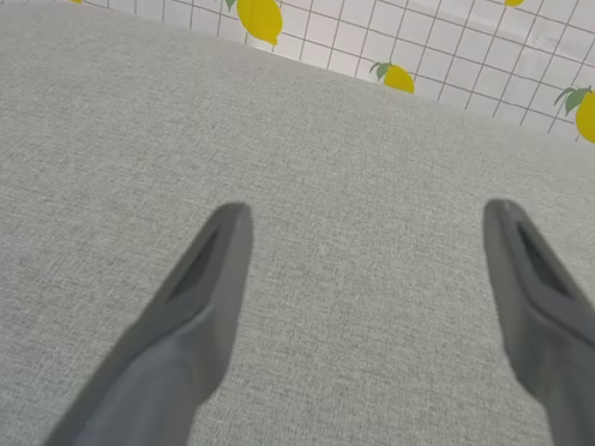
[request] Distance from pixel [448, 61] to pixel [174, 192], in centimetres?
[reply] About 73.2 cm.
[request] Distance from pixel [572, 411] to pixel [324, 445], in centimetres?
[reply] About 15.3 cm.
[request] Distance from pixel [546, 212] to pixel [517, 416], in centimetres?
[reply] About 15.4 cm.
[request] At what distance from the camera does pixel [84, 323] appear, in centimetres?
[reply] About 23.3 cm.
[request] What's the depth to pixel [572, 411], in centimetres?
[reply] About 7.0 cm.
